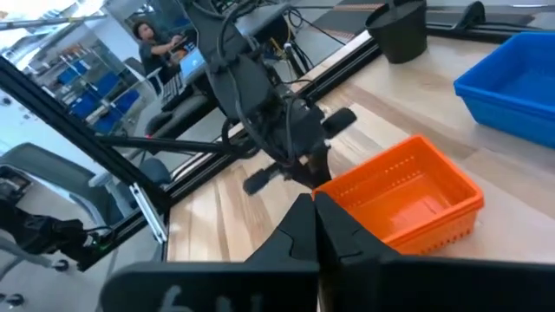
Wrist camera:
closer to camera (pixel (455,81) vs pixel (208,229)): pixel (455,81)
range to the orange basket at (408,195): 36.0 centimetres
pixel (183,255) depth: 54.0 centimetres
